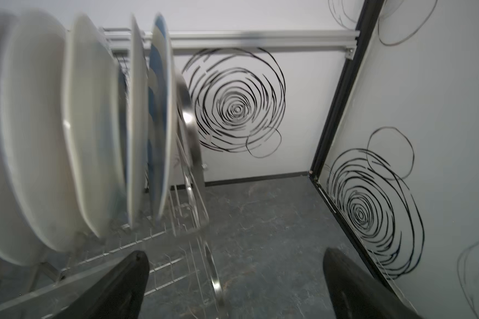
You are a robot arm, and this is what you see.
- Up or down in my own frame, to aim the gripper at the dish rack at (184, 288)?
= down
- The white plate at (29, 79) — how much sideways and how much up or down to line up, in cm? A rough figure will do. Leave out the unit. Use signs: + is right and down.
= (-12, -8)
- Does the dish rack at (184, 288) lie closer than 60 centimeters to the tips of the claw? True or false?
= true
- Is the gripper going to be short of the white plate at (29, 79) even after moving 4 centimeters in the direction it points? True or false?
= true
